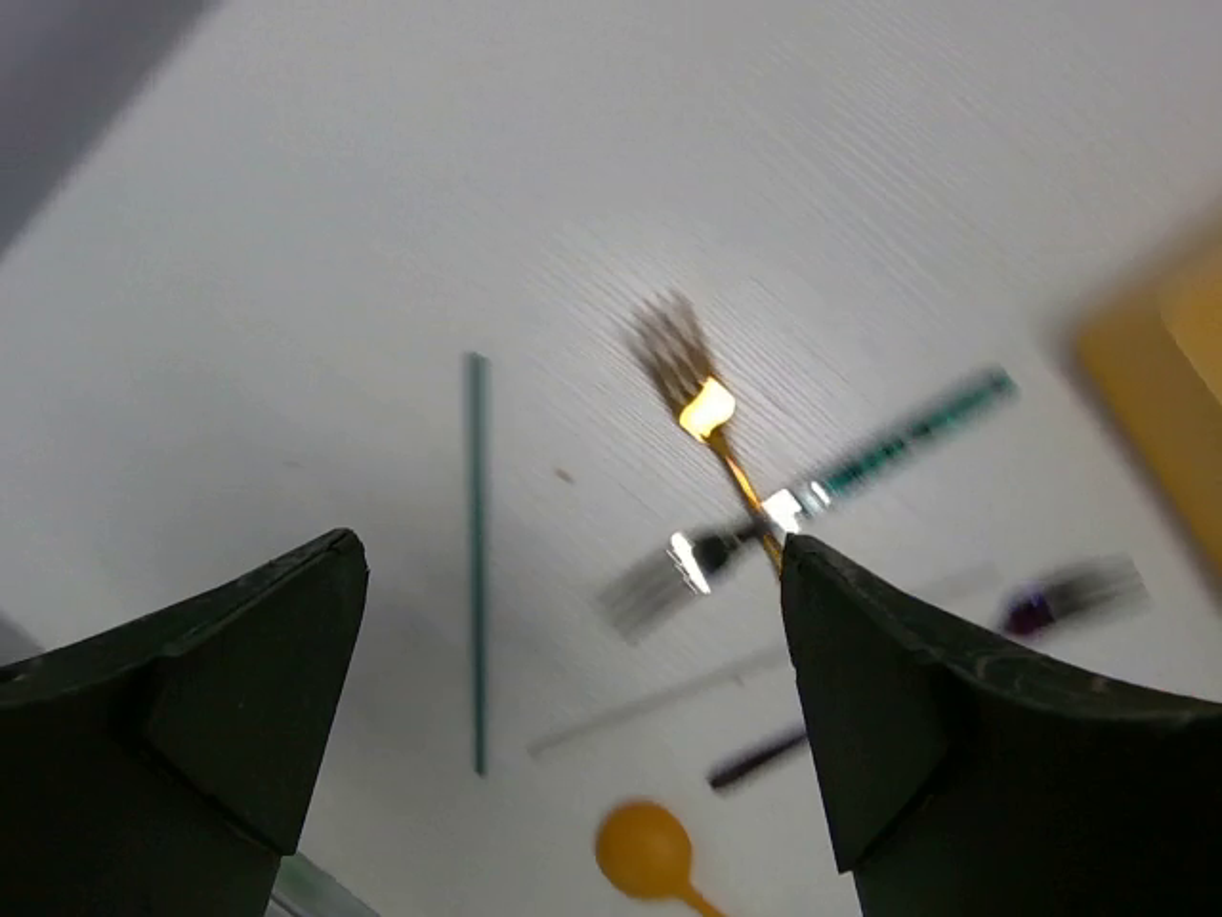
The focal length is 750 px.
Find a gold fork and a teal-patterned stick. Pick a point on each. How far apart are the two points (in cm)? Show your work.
Gold fork: at (711, 426), depth: about 33.9 cm
Teal-patterned stick: at (917, 436), depth: about 34.3 cm
Offset in the image plane: about 9.6 cm
Depth offset = 34.3 - 33.9 = 0.4 cm
Total distance = sqrt(offset in the image plane^2 + depth offset^2) = sqrt(9.6^2 + 0.4^2) = 9.6 cm
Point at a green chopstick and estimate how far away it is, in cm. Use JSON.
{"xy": [474, 562], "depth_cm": 33.7}
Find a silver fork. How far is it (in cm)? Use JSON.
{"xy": [667, 579], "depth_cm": 34.0}
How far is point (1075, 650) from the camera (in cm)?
35.0
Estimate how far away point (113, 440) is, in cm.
33.0
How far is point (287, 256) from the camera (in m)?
0.332
